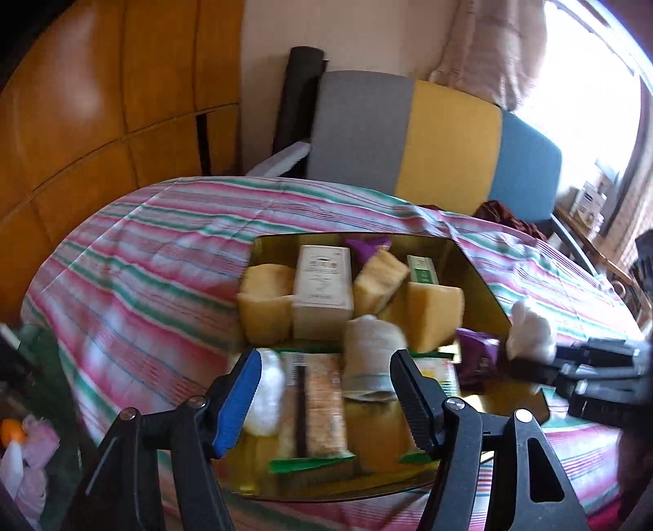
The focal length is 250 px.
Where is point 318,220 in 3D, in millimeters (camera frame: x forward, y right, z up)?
(423, -11, 113)

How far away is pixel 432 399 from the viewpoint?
0.249 feet

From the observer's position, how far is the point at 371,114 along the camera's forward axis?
784 millimetres

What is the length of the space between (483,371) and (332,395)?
0.149 metres

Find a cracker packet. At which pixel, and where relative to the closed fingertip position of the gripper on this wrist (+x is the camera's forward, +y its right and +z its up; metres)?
[322,404], offset (0.045, -0.002, -0.055)

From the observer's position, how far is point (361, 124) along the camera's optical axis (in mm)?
812

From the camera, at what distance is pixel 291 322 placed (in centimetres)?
23.0

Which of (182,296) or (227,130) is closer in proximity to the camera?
(182,296)

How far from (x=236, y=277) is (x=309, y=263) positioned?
112 mm

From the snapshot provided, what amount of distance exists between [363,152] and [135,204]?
31.44 inches

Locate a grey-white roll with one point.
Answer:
(371, 355)

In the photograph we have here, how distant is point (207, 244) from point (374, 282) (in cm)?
26.5

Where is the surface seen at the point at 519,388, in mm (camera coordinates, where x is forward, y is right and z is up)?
(186, 202, -107)

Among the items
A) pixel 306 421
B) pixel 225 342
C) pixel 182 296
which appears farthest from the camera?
pixel 182 296

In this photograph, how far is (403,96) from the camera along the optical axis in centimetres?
71.7

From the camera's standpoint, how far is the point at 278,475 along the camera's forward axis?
15.2 cm

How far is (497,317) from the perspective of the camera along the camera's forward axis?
23.4 centimetres

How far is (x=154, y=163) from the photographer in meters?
0.678

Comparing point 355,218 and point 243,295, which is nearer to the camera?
point 243,295

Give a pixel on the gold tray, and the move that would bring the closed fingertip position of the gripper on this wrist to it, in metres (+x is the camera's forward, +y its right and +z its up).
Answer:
(478,283), offset (0.137, 0.190, 0.037)
